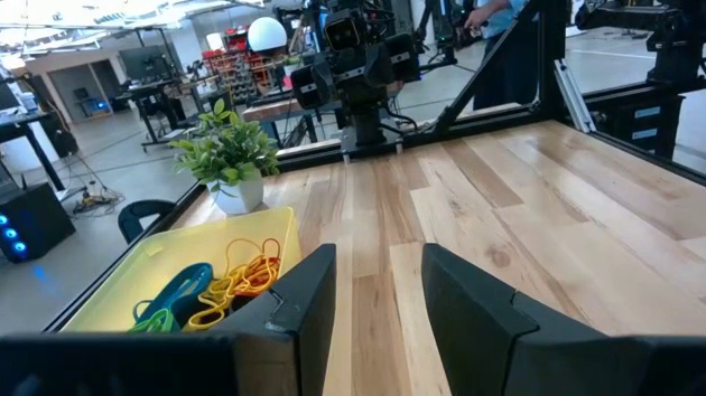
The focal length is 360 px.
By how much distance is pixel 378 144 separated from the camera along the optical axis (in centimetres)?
72.3

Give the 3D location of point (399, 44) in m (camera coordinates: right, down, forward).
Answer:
(0.068, -0.226, 0.531)

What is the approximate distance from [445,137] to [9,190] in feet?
12.759

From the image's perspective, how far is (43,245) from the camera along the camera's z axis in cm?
298.9

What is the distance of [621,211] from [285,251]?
364 mm

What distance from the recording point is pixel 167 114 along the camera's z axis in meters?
4.594

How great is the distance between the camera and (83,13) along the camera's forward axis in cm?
397.4

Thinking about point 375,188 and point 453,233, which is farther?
point 375,188

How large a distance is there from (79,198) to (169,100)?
160.0cm

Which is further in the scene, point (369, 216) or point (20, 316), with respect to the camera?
point (20, 316)

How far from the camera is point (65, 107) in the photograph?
14.408ft

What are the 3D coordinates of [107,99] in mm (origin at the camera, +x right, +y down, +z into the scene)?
(-3106, -1251, 4543)

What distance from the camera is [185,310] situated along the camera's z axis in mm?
367

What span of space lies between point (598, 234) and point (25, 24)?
5485mm

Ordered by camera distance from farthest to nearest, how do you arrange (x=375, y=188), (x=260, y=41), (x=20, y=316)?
(x=20, y=316) → (x=260, y=41) → (x=375, y=188)

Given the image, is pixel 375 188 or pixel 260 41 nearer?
pixel 375 188

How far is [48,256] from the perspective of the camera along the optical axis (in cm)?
289.9

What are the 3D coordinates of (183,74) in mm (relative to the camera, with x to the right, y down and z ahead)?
(-2130, -1552, 4532)

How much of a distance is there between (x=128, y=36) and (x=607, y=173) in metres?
5.253

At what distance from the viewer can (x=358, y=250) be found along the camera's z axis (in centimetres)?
43.7

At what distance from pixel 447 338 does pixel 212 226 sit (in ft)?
1.299

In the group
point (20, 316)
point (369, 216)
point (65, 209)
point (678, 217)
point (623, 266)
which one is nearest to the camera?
point (623, 266)

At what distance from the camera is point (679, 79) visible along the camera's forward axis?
2.064ft
